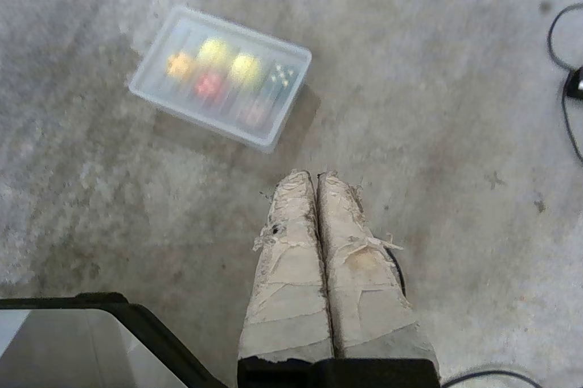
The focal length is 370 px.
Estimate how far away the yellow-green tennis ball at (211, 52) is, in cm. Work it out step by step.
True size ≈ 5.3 cm
Edges: (198, 52), (228, 52)
Size in pixels = 228 - 198 = 30 px
Distance = focal length · true size / size in pixels = 370 · 5.3 / 30 = 65.4 cm
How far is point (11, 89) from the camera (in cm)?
71.2
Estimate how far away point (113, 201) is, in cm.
65.6
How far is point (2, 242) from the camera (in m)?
0.657
